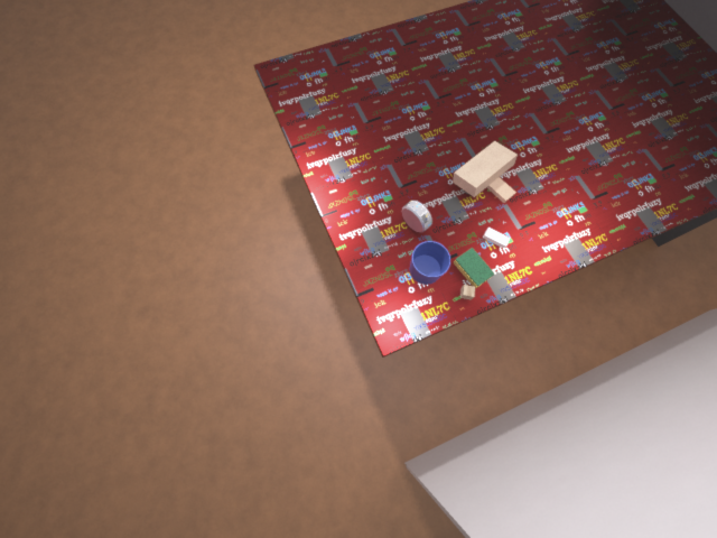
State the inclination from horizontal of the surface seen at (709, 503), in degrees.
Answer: Approx. 90°.
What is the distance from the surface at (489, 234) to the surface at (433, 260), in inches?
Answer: Approx. 6.7 inches.
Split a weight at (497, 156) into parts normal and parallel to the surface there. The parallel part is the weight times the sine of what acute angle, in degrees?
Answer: Approx. 12°.
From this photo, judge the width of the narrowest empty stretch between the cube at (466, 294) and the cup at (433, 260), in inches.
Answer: Approx. 2.4 inches.
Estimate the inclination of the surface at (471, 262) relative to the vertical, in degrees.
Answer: Approx. 90°.
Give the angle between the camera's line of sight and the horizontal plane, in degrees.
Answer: Approx. 70°.
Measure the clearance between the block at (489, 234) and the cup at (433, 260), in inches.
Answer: Approx. 5.8 inches.
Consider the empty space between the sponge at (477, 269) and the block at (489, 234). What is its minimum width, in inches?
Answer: Approx. 2.3 inches.
